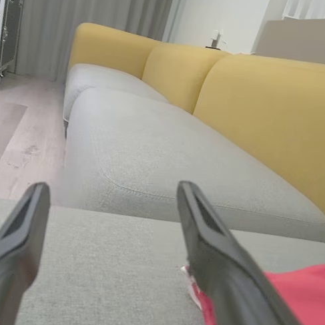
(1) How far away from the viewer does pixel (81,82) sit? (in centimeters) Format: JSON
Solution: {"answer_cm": 173.7}
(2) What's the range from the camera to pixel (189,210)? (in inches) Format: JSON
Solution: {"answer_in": 3.8}
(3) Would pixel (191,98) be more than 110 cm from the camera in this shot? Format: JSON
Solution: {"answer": true}
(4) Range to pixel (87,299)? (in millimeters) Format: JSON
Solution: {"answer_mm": 251}
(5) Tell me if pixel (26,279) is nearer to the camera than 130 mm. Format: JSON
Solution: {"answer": true}
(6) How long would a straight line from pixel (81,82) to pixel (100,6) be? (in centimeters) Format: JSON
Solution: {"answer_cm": 198.0}
